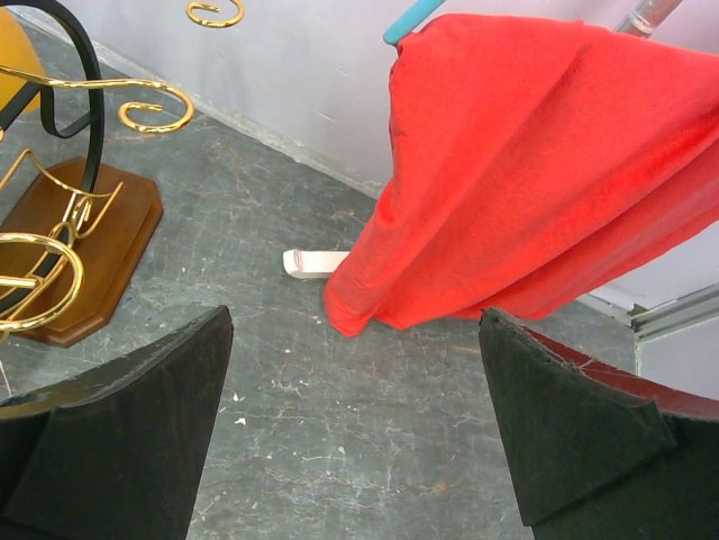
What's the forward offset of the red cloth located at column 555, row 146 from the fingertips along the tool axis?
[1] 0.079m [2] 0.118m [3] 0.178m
3
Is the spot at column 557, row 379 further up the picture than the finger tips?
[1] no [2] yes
1
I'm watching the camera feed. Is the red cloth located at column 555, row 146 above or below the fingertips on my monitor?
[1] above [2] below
1
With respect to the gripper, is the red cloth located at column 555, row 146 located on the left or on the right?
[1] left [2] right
2
